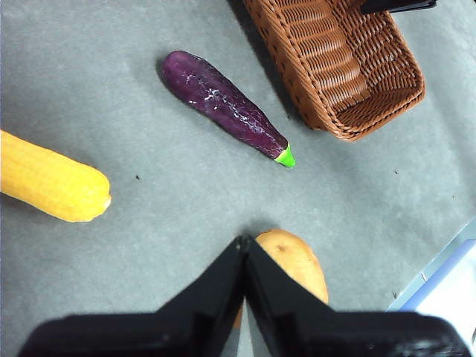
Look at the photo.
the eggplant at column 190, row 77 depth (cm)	31.1
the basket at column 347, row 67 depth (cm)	45.9
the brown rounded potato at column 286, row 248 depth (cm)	29.6
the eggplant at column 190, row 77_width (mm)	37
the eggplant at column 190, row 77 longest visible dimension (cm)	15.8
